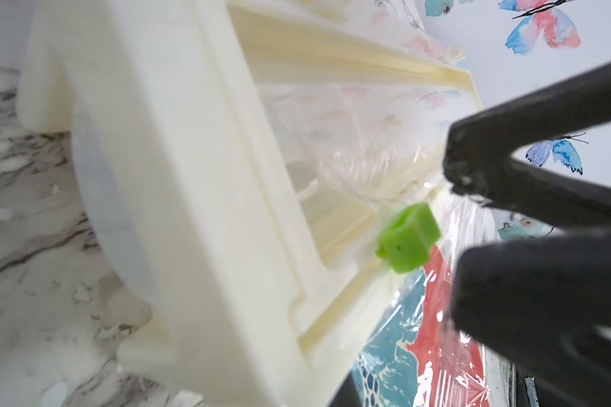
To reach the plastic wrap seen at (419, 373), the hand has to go right.
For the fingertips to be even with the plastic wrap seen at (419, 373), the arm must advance 77 millimetres.
